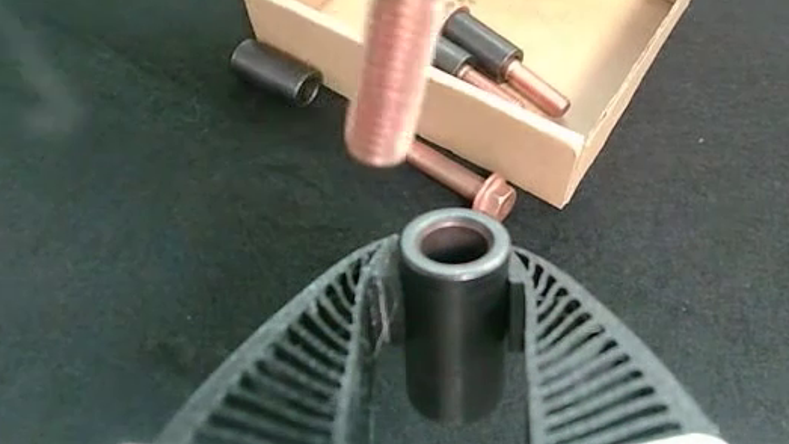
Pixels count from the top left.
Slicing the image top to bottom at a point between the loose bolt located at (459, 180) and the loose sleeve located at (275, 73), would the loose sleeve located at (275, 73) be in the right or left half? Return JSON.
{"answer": "left"}
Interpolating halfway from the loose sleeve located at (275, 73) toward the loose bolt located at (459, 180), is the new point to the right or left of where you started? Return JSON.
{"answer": "right"}
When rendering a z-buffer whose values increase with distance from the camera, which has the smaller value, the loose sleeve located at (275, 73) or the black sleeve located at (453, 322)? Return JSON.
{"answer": "the black sleeve"}
